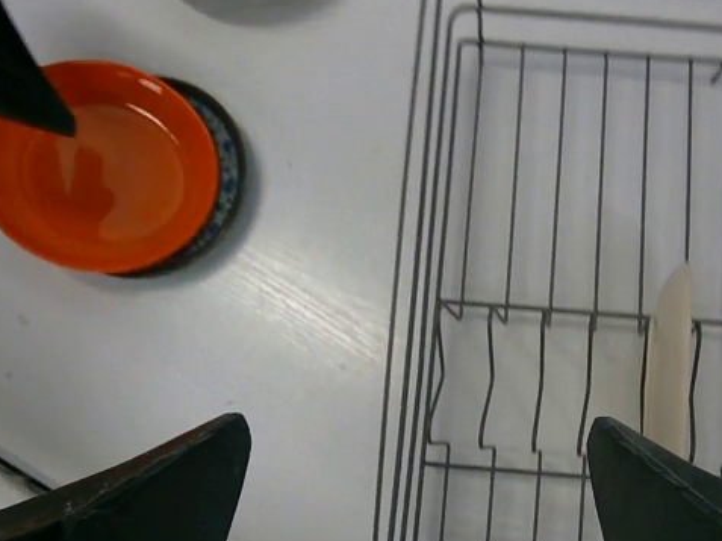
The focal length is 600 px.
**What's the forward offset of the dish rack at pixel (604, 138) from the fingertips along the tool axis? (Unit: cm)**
Around 31.8 centimeters forward.

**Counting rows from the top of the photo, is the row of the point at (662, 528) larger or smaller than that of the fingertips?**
The row number is larger for the point at (662, 528).

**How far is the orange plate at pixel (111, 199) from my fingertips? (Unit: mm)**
Approximately 377 millimeters.

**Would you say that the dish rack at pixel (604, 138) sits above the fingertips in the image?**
Yes.

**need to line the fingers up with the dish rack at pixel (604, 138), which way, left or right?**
Should be right.

